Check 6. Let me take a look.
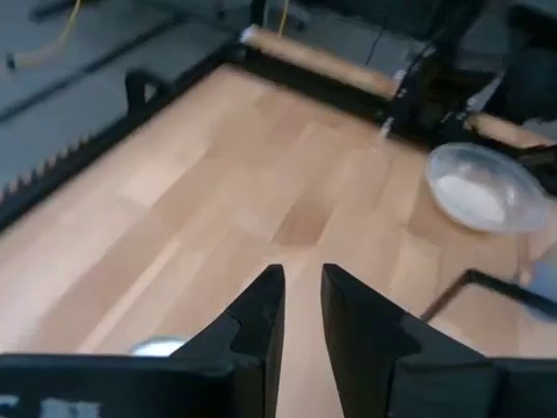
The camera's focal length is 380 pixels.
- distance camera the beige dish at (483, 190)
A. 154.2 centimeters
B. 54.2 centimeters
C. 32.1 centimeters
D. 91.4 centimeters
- B
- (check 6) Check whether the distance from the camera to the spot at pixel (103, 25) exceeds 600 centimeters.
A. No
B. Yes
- A
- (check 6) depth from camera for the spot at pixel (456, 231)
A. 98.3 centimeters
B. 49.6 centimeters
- B
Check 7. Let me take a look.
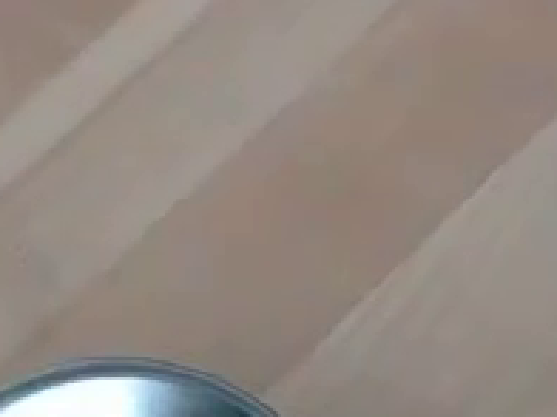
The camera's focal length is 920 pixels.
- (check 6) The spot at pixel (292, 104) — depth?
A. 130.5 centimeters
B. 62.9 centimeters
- B
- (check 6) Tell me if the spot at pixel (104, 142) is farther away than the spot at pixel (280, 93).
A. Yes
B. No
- B
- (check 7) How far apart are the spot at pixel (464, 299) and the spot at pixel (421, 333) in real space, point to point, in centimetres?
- 1.3 centimeters.
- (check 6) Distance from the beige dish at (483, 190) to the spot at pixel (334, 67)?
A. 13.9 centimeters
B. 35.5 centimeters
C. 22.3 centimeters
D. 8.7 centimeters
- B
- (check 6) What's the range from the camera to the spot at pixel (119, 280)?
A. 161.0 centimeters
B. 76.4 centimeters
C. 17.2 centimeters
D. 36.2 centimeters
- D
